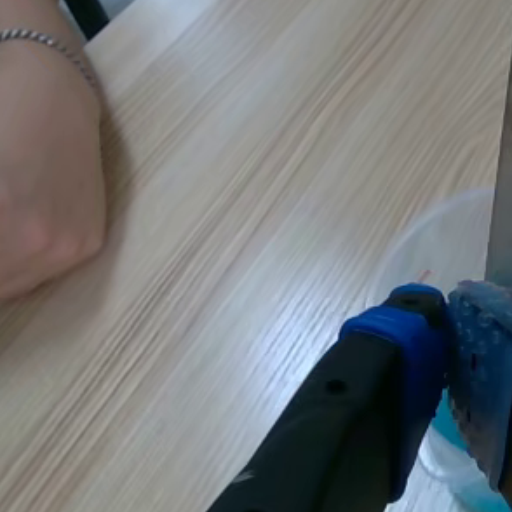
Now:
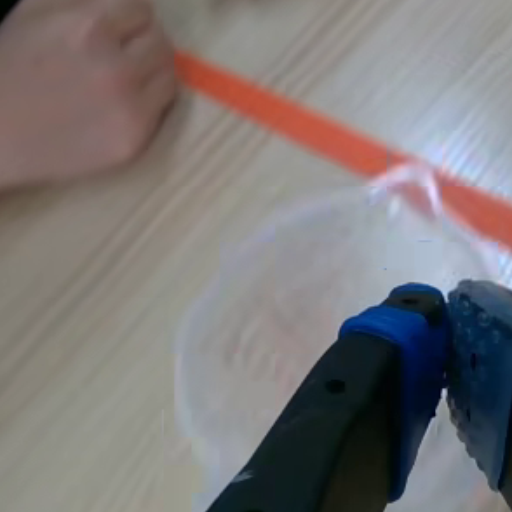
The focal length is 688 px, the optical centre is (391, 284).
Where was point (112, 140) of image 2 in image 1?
out of view
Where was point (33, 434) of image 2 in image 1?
out of view
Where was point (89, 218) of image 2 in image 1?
out of view
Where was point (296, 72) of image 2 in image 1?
[26, 497]
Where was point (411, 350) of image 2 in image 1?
on the gripper
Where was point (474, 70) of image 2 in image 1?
hidden
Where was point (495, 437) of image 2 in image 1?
on the gripper
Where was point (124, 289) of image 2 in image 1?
out of view
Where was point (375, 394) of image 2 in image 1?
on the gripper
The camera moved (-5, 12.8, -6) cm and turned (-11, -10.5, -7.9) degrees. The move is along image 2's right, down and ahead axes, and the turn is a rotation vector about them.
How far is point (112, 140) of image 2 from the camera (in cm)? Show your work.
Match in image 1: out of view, so can't triangulate
Depth by eye ≈ 34.7 cm
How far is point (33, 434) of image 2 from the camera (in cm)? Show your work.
Match in image 1: out of view, so can't triangulate
Depth by eye ≈ 30.1 cm
